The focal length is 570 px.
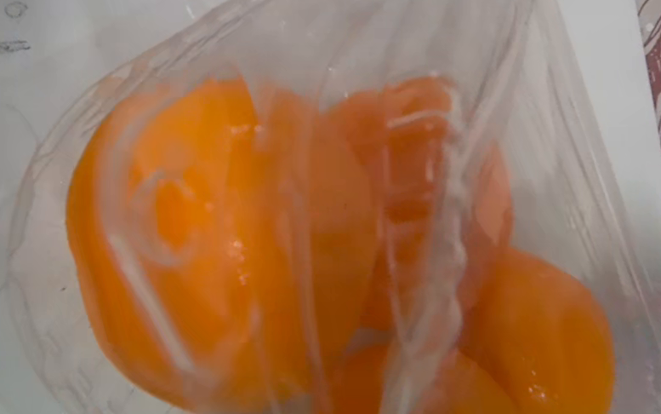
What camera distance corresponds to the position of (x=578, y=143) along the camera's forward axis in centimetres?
31.2

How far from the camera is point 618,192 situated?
0.339 m

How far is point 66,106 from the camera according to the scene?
175 mm

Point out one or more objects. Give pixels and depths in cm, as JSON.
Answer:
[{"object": "full box", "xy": [556, 93], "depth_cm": 30.3}]

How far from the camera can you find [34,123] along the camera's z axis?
0.171 meters

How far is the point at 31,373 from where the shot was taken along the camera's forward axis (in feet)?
0.570
